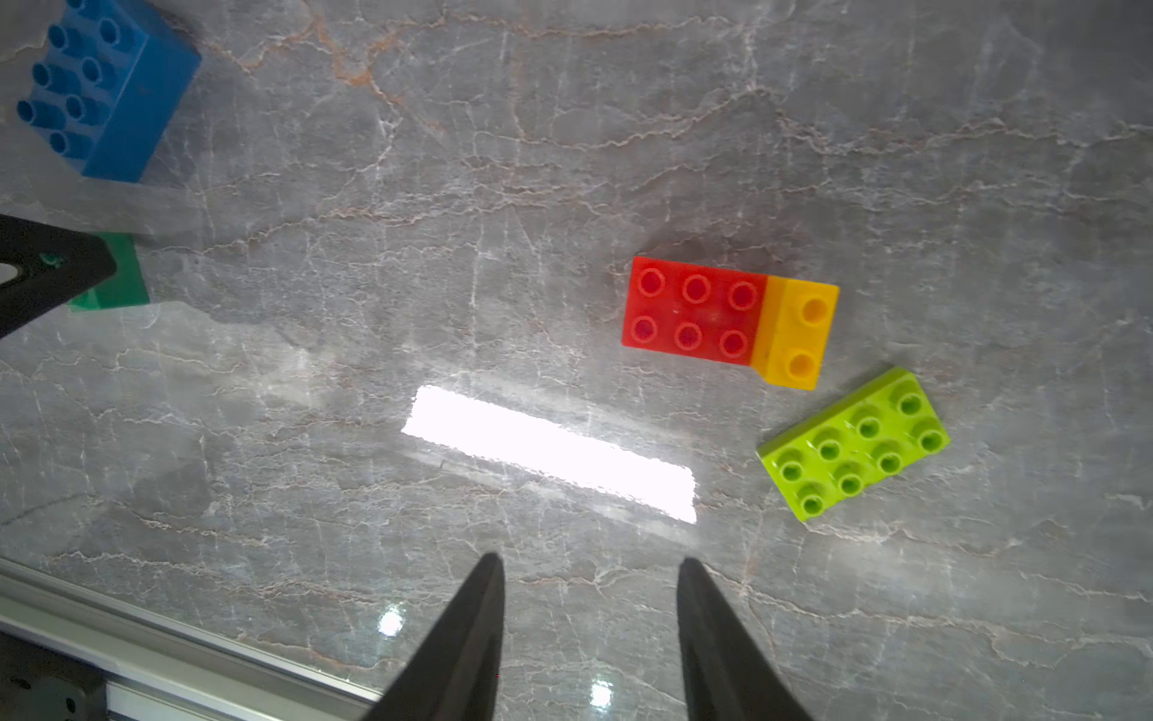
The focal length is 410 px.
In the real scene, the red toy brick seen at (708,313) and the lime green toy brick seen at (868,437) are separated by 78 mm, point to point.
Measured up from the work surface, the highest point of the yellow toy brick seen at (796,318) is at 43 mm.
